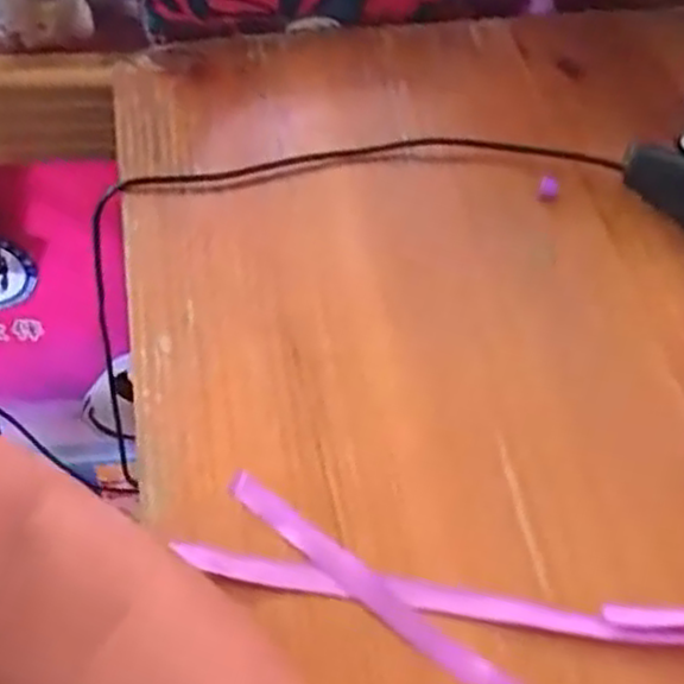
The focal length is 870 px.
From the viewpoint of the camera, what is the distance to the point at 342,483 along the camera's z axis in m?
0.330

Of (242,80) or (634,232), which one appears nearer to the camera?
(634,232)

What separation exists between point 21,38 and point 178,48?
4.77 inches

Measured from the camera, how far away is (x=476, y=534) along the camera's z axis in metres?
0.322

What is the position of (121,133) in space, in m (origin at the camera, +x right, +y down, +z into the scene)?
(-0.115, -0.108, 0.451)

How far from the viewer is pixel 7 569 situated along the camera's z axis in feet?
0.791

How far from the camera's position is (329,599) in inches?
11.88

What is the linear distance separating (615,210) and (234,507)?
23.5 centimetres

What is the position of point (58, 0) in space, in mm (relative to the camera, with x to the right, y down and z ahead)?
(-167, -200, 512)

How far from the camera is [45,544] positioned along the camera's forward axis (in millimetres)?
244

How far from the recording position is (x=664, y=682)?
287 mm

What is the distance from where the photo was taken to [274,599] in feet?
0.993

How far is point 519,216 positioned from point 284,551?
0.203 m

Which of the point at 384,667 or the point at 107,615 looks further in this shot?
the point at 384,667

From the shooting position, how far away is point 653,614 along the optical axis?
299 millimetres

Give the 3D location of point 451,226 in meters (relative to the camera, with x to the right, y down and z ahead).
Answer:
(0.052, -0.055, 0.416)

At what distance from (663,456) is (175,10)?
0.328 m

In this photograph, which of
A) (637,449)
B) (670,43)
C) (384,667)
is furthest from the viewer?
(670,43)

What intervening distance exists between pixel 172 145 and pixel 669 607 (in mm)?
309

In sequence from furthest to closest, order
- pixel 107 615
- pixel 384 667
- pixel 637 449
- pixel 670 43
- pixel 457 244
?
pixel 670 43 → pixel 457 244 → pixel 637 449 → pixel 384 667 → pixel 107 615

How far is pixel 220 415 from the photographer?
0.349m

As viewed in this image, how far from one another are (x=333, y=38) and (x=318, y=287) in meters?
0.170
